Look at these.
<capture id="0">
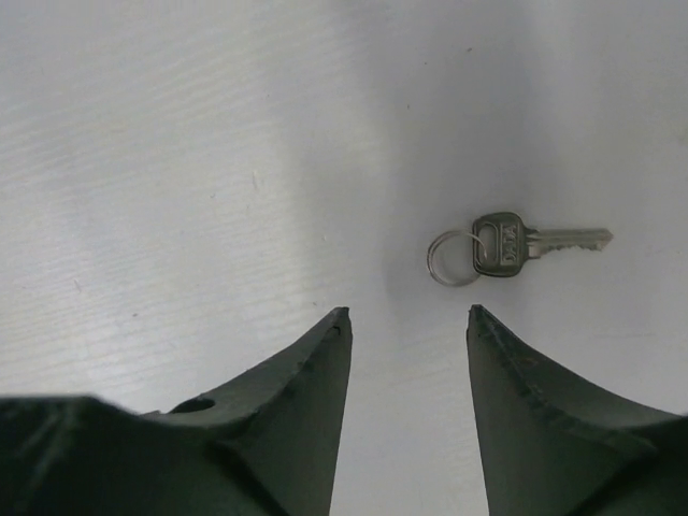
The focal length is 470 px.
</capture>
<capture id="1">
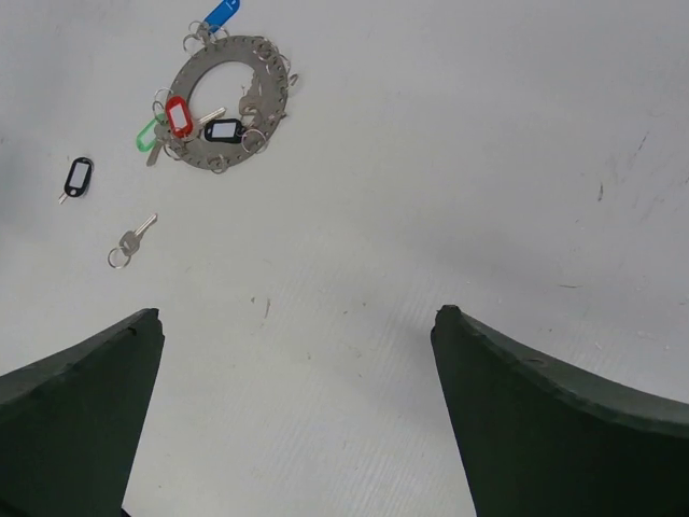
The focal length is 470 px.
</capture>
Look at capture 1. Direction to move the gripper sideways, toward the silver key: left.
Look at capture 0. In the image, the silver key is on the right.
